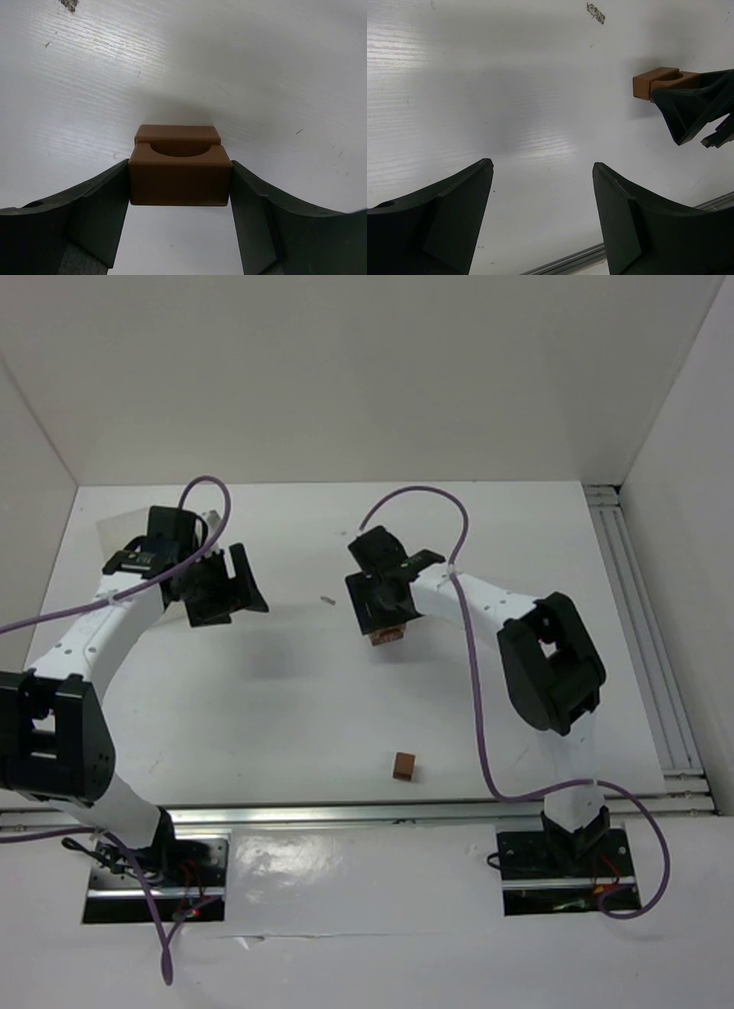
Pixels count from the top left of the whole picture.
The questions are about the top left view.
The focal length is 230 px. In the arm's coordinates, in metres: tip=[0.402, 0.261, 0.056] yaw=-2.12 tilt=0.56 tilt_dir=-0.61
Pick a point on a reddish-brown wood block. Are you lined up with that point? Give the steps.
Reddish-brown wood block: at (180, 178)
Where the gripper would land: (179, 164)
Error right in the picture ≈ 0.001 m
Error up in the picture ≈ 0.003 m
Picture right, in the arm's axes = (cos(yaw), sin(yaw)) = (cos(-2.12), sin(-2.12)) = (-0.522, -0.853)
Picture up, in the arm's axes = (-sin(yaw), cos(yaw)) = (0.853, -0.522)
Move = error right · picture right + error up · picture up = 0.001 · (-0.522, -0.853) + 0.003 · (0.853, -0.522) = (0.002, -0.002) m
Target = tip + move = (0.402, 0.261) + (0.002, -0.002) = (0.404, 0.259) m
Length of the move = √(0.002² + (-0.002)²) = 0.003 m
Lined up (within 0.02 m)? 0.003 < 0.02, so yes
